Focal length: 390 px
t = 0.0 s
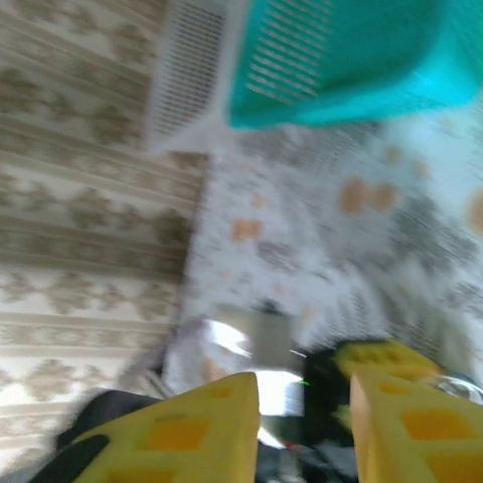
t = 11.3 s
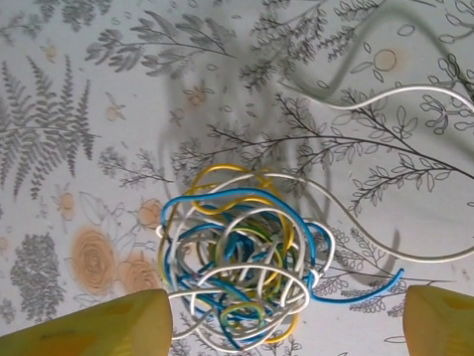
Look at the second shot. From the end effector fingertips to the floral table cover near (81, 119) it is 0.203m.
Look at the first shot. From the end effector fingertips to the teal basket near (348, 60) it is 0.416m.
